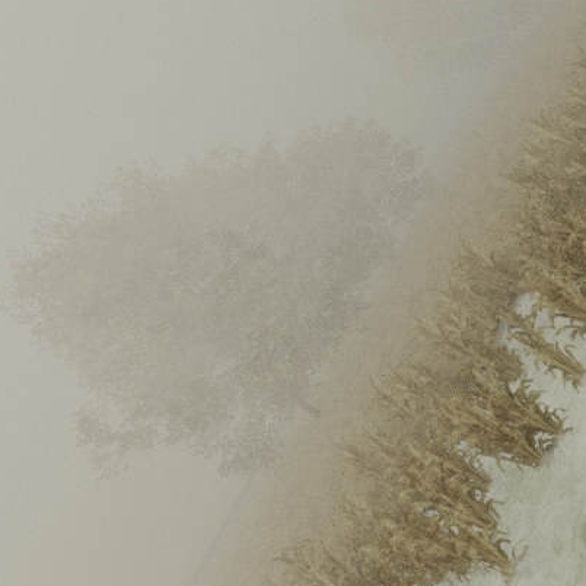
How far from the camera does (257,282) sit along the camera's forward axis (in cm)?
2188

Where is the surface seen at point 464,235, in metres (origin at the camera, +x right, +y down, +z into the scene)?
(6.97, -2.45, 18.74)

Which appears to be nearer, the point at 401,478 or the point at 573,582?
the point at 573,582

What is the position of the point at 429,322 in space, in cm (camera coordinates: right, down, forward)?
(354, 69, 1228)

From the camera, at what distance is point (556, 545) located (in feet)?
22.7

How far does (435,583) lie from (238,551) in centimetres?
1961

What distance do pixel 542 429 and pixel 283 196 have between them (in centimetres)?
2489

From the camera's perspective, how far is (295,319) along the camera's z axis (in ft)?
93.9

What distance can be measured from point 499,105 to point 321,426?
1006 inches

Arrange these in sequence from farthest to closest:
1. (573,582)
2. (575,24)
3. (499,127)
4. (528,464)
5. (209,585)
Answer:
(209,585), (499,127), (575,24), (528,464), (573,582)

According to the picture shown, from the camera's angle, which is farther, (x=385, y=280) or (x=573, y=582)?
(x=385, y=280)

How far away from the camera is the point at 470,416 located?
775 centimetres

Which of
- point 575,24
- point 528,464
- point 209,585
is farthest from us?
point 209,585

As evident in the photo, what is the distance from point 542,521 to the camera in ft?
24.1

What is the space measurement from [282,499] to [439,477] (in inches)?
613

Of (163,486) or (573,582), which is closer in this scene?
(573,582)

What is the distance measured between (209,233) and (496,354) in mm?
14884

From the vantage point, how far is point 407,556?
26.8 feet

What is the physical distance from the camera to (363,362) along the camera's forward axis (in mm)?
22856

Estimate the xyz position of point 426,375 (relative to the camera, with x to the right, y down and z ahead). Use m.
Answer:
(3.18, 1.87, 11.41)

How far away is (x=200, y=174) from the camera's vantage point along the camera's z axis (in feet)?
99.5
